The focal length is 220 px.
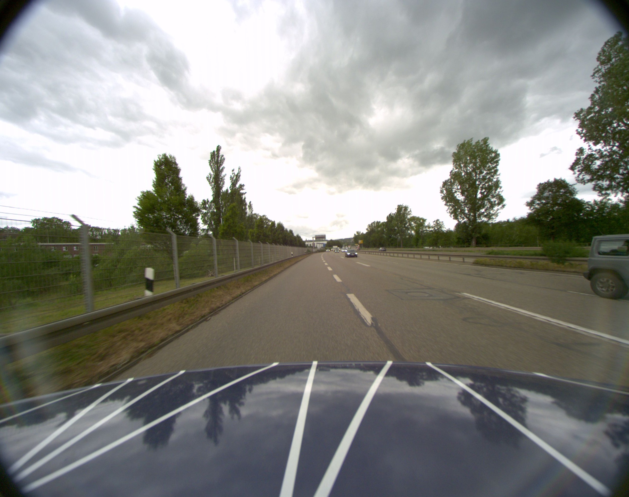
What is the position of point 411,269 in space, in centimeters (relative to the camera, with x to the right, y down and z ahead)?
(615, 121, 1423)

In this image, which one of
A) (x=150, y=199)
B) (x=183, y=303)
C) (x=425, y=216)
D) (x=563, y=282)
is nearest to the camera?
(x=183, y=303)

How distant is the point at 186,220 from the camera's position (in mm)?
10578

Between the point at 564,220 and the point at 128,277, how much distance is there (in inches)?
1838

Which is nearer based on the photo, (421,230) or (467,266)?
(467,266)

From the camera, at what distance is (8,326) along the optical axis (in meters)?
11.1

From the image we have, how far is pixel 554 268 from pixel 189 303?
11.3 m

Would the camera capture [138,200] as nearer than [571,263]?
No

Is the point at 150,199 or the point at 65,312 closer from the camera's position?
the point at 150,199

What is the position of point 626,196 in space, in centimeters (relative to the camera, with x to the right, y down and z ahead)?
(3518, -618, 2498)

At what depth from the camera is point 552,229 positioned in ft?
107

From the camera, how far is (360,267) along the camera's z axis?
55.4ft

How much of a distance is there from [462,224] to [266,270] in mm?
53804

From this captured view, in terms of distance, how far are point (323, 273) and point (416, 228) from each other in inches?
2861

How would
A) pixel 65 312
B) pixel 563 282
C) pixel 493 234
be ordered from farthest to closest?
pixel 493 234
pixel 65 312
pixel 563 282

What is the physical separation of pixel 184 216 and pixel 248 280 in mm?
4351

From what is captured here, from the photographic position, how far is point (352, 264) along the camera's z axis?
1916 centimetres

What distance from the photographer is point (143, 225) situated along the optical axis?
32.6 ft

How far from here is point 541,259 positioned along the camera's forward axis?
7614 millimetres

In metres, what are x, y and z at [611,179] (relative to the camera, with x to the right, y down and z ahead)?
(35.02, -8.39, 26.15)

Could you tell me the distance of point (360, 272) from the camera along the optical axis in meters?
13.4

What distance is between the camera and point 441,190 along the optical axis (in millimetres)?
52002

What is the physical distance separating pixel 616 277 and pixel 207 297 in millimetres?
11474
